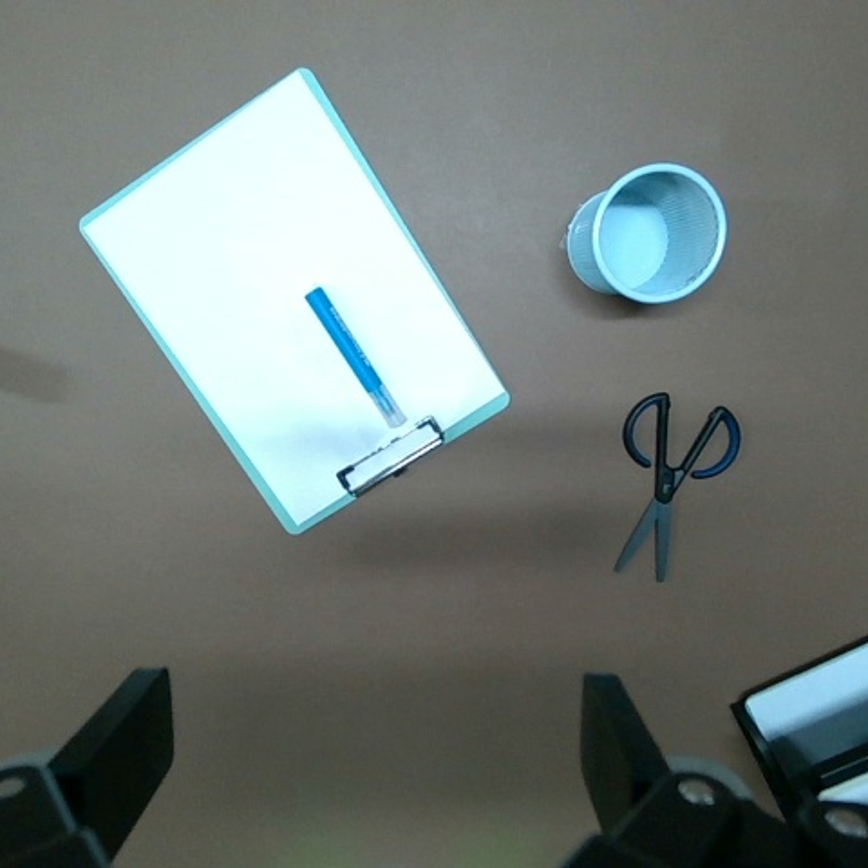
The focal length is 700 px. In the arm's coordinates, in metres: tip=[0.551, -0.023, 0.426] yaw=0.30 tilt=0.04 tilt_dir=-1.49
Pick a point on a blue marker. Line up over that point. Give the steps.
Blue marker: pixel (319, 299)
Going straight down, the gripper lands at: (415, 429)
Error right in the image ≈ -0.075 m
Error up in the image ≈ 0.107 m
Image right, in the arm's axes = (cos(yaw), sin(yaw)) = (cos(0.30), sin(0.30)) = (0.955, 0.296)
Image up, in the arm's axes = (-sin(yaw), cos(yaw)) = (-0.296, 0.955)
Move = error right × image right + error up × image up = -0.075 × (0.955, 0.296) + 0.107 × (-0.296, 0.955) = (-0.103, 0.080) m
Target = tip + move = (0.551, -0.023) + (-0.103, 0.080) = (0.448, 0.057) m
Length of the move = √((-0.103)² + 0.080²) = 0.130 m
Lined up already (within 0.02 m)? 0.130 ≥ 0.02, so no
